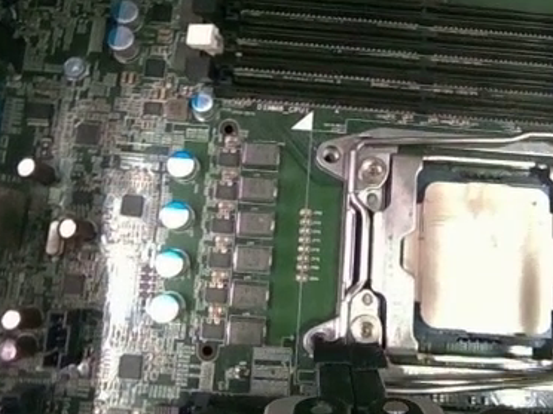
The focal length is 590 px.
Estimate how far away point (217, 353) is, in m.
0.172
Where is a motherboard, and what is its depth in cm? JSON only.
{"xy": [183, 128], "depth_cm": 18.5}
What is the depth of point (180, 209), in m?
0.171
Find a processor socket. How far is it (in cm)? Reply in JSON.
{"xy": [480, 269], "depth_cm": 17.3}
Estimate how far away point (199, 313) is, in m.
0.174
